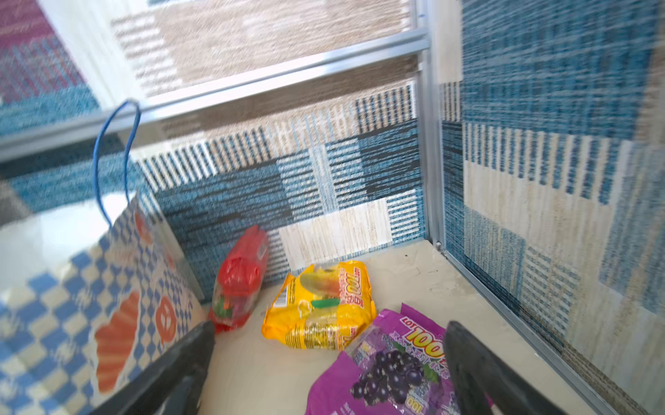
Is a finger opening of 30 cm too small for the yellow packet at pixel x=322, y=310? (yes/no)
No

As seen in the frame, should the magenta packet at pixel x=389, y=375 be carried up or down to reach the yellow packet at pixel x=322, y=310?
up

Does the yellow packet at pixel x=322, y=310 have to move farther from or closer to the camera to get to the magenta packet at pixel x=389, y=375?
closer

